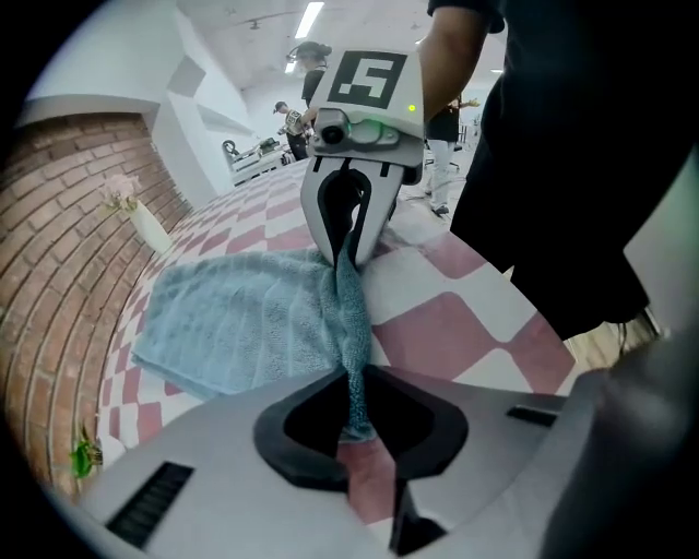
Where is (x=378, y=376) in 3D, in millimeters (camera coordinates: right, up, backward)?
(14, -53, -86)

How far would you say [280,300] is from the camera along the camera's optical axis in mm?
150

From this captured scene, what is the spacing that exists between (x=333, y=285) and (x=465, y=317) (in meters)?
0.120

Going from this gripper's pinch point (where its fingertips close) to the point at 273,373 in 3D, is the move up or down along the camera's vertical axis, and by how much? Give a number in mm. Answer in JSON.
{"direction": "down", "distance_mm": 23}

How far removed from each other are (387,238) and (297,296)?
0.129 metres

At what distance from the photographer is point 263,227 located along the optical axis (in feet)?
0.919

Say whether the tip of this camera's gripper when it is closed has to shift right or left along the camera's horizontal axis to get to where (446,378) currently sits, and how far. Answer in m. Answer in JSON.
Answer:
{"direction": "right", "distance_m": 0.060}

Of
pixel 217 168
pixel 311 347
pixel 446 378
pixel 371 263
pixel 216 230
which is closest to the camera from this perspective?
pixel 446 378

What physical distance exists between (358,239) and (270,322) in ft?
0.360

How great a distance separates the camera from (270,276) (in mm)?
170

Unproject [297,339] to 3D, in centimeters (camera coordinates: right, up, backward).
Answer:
(-4.7, -4.7, -13.0)

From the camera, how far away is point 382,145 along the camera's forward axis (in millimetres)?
111

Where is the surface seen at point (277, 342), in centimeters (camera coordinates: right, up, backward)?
(-6.5, -5.2, -13.1)

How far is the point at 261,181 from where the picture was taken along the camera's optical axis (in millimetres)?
565

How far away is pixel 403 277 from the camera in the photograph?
0.161m

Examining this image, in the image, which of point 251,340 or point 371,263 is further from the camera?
point 371,263

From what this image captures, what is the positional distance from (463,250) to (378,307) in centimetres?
12.7

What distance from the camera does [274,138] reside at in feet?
8.622

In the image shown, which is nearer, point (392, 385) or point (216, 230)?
point (392, 385)

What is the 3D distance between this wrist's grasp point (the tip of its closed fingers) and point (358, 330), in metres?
0.020

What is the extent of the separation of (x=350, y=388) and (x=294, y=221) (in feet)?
0.886

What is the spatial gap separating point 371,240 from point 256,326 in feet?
0.436

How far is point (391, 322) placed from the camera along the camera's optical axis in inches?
5.30

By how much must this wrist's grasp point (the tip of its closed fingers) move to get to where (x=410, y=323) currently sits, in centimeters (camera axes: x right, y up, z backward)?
(4.0, 1.9, -2.2)

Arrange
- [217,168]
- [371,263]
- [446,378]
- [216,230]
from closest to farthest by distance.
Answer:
[446,378] < [371,263] < [216,230] < [217,168]

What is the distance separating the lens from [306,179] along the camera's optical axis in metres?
0.140
